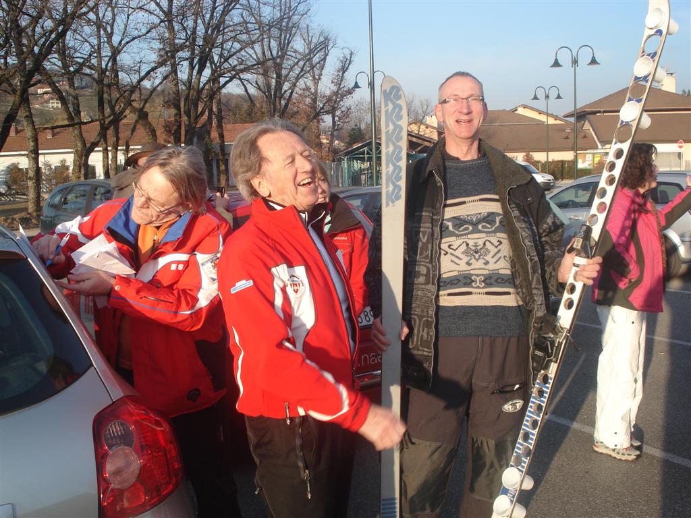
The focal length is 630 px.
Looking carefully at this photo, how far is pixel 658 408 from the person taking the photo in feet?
15.4

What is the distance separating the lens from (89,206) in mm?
10367

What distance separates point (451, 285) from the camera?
2480 millimetres

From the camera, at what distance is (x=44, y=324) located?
1.96 m

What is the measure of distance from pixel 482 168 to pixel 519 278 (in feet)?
1.58

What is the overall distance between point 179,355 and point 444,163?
1317 mm

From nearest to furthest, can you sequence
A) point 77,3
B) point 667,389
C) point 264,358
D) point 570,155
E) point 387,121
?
point 264,358 → point 387,121 → point 667,389 → point 77,3 → point 570,155

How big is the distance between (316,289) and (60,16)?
19678 millimetres

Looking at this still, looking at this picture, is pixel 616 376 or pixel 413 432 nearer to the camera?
pixel 413 432

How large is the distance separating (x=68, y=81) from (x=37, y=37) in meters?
3.66

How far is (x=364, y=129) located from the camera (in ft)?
171

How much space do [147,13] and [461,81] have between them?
21193 millimetres

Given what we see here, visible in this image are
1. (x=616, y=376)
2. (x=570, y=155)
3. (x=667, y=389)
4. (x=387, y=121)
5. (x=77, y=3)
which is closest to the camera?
(x=387, y=121)

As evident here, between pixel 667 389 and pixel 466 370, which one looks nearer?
pixel 466 370

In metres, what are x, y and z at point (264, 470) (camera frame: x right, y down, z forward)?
(-0.26, 0.68, 2.03)

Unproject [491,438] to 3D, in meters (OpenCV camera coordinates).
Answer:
(0.59, 0.72, 2.55)

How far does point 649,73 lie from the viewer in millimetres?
2266

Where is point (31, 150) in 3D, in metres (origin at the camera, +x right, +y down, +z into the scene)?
(-10.94, -3.79, 21.98)

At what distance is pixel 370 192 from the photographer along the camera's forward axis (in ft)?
22.0

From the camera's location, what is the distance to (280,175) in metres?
2.05

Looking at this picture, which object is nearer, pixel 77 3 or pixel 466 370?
pixel 466 370

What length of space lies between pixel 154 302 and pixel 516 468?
60.1 inches

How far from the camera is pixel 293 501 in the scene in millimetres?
2018
